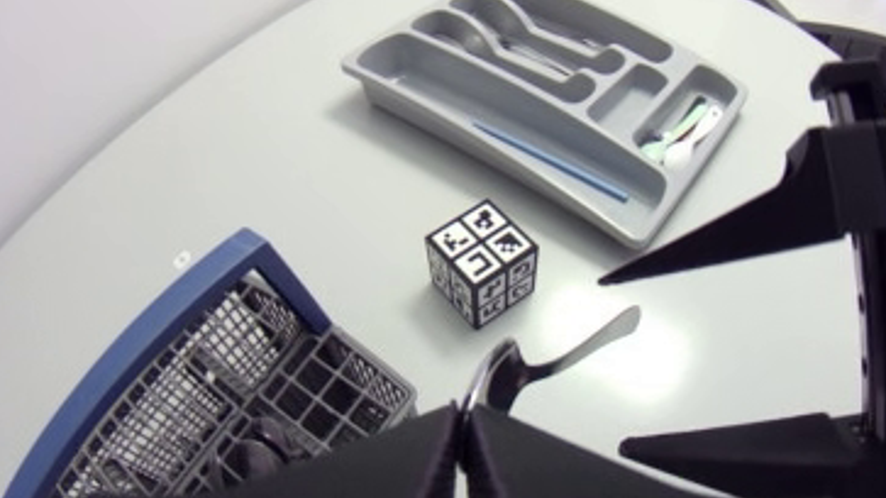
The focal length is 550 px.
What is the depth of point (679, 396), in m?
0.388
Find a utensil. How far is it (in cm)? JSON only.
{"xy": [682, 152], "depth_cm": 51.2}
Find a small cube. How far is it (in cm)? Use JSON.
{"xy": [479, 245], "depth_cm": 40.1}
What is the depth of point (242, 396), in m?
0.280
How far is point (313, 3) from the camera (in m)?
0.736
